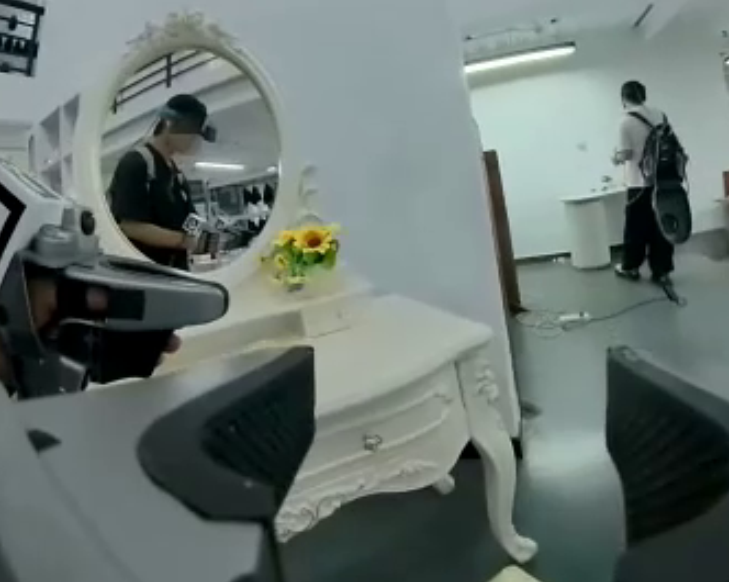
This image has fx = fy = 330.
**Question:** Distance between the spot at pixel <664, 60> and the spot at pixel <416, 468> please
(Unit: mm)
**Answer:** 4518

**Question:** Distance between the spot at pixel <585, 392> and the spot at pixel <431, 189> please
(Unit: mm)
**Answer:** 1279

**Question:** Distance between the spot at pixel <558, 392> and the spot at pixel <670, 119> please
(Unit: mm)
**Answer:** 3453

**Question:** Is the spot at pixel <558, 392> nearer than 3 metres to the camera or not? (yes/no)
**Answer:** Yes

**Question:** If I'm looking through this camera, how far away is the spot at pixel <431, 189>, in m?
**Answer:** 0.960

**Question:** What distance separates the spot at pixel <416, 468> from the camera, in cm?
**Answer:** 60.9

